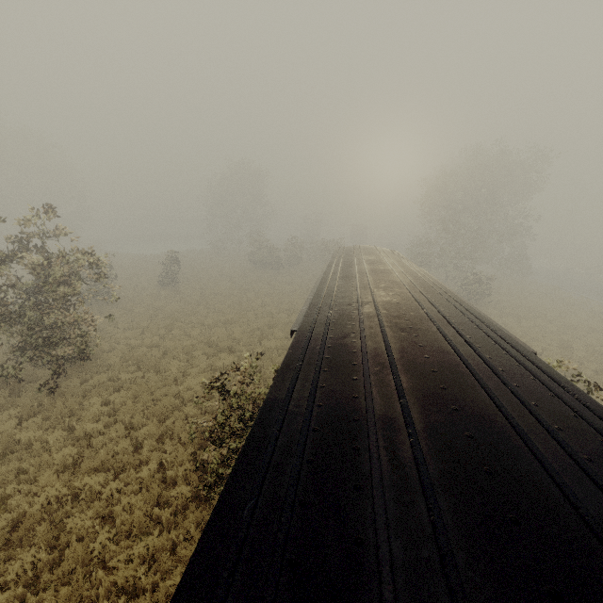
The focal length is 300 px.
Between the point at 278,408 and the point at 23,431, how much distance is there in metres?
10.6

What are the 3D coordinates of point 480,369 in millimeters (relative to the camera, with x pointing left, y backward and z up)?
(-2014, -3383, -766)

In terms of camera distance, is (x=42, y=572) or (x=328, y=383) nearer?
(x=328, y=383)

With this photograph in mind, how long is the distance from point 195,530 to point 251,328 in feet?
40.9

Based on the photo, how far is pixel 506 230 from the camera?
30094 mm

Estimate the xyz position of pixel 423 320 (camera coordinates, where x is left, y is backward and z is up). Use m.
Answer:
(-1.96, -4.84, -0.31)

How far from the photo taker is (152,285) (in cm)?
2780

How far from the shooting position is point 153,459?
8820 millimetres

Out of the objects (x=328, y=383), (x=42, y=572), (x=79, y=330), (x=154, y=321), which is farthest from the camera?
(x=154, y=321)

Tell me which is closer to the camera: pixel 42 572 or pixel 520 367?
pixel 520 367

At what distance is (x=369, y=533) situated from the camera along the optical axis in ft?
5.33

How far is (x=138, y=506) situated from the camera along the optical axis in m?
7.13

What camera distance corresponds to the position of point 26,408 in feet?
35.3

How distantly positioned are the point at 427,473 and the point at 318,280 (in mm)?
7046

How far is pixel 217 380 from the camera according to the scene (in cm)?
735

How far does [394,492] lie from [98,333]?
18615 millimetres

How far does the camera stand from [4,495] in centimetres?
781

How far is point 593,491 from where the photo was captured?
191cm

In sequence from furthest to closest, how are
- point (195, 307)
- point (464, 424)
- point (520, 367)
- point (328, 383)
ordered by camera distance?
point (195, 307) → point (520, 367) → point (328, 383) → point (464, 424)

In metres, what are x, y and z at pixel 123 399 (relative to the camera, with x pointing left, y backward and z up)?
(6.66, -11.30, -3.66)

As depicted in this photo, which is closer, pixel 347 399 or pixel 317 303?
pixel 347 399
